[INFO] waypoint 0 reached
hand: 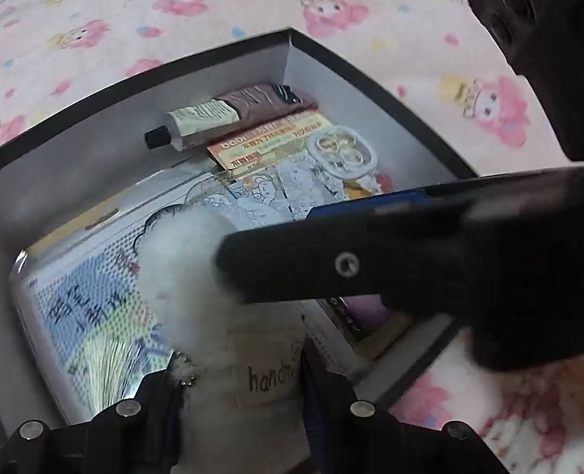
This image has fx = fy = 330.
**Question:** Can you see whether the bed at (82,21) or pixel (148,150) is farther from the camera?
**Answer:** The bed at (82,21)

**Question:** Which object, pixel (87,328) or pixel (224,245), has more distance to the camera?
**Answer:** Pixel (87,328)

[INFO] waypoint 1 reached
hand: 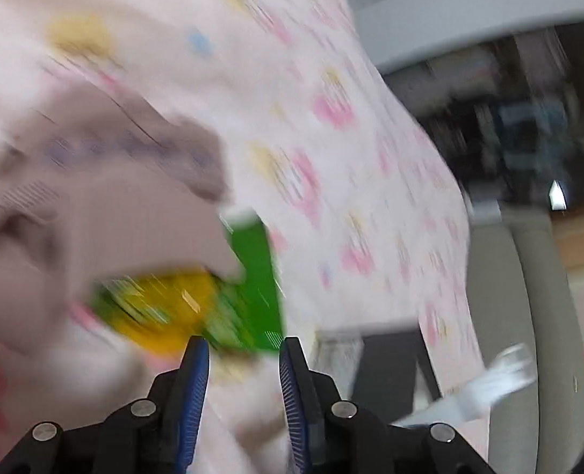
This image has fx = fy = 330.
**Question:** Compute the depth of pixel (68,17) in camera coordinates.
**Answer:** 5.0 in

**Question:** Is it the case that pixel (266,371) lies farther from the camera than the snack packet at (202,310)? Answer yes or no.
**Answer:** Yes

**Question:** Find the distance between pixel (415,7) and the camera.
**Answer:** 50.3 in

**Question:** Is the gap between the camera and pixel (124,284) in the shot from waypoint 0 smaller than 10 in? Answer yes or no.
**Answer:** Yes

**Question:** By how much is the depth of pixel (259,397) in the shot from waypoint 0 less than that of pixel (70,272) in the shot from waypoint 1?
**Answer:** 0.8 in

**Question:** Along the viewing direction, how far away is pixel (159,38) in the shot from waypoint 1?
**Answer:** 7.1 in

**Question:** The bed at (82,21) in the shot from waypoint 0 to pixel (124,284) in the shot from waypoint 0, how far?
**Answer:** 16.9 in

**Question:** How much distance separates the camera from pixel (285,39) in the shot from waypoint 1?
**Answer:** 11.5 in

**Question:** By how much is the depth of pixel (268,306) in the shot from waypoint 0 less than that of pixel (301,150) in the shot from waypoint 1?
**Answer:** 9.7 in

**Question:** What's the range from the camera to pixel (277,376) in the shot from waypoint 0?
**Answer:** 3.4 in

